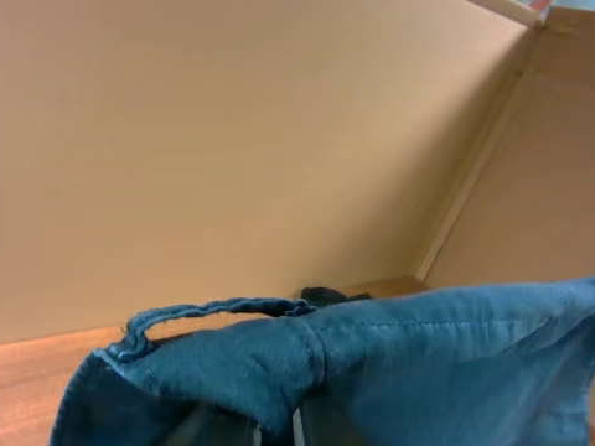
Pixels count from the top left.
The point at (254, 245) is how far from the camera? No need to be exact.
88 cm
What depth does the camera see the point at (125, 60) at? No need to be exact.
56 cm
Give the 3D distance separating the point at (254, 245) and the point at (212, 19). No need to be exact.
46 cm
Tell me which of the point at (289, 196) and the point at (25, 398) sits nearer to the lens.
The point at (25, 398)
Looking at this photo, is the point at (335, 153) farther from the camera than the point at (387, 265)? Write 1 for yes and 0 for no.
0
